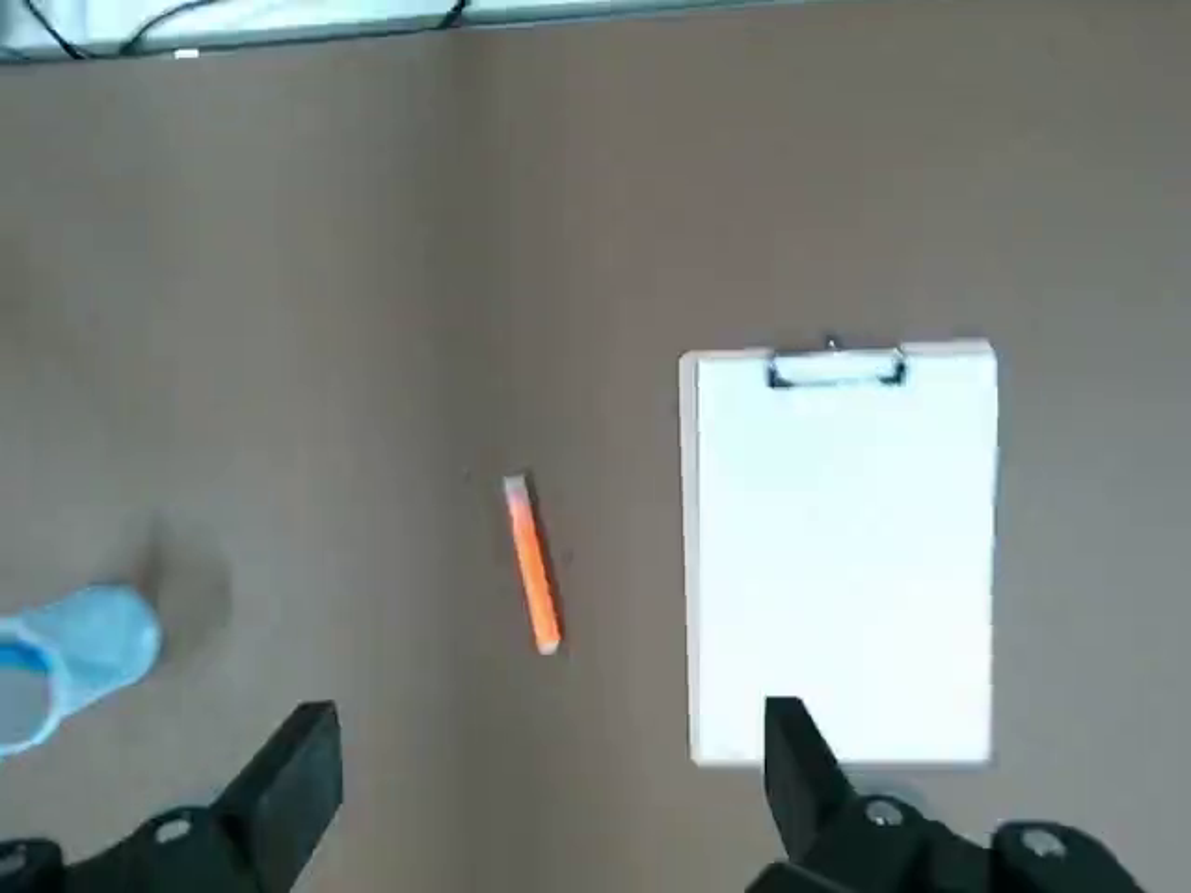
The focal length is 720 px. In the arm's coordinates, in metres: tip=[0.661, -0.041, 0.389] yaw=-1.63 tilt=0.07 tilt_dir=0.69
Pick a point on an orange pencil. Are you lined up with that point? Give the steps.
Orange pencil: at (527, 540)
Going straight down, the gripper lands at: (614, 493)
Offset right in the picture ≈ -0.064 m
Offset up in the picture ≈ -0.035 m
Picture right, in the arm's axes = (cos(yaw), sin(yaw)) = (cos(-1.63), sin(-1.63)) = (-0.059, -0.998)
Picture up, in the arm's axes = (-sin(yaw), cos(yaw)) = (0.998, -0.059)
Move = offset right × picture right + offset up × picture up = -0.064 × (-0.059, -0.998) + (-0.035) × (0.998, -0.059) = (-0.031, 0.066) m
Goal = tip + move = (0.661, -0.041) + (-0.031, 0.066) = (0.630, 0.025) m
Length of the move = √((-0.031)² + 0.066²) = 0.073 m
Lined up (within 0.02 m)? 0.073 ≥ 0.02, so no
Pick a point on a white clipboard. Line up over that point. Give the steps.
White clipboard: at (842, 466)
Going straight down, the gripper lands at: (614, 493)
Offset right in the picture ≈ 0.163 m
Offset up in the picture ≈ 0.020 m
Picture right, in the arm's axes = (cos(yaw), sin(yaw)) = (cos(-1.63), sin(-1.63)) = (-0.059, -0.998)
Picture up, in the arm's axes = (-sin(yaw), cos(yaw)) = (0.998, -0.059)
Move = offset right × picture right + offset up × picture up = 0.163 × (-0.059, -0.998) + 0.020 × (0.998, -0.059) = (0.010, -0.164) m
Goal = tip + move = (0.661, -0.041) + (0.010, -0.164) = (0.671, -0.205) m
Length of the move = √(0.010² + (-0.164)²) = 0.164 m
Lined up before the move (within 0.02 m)? 0.164 ≥ 0.02, so no
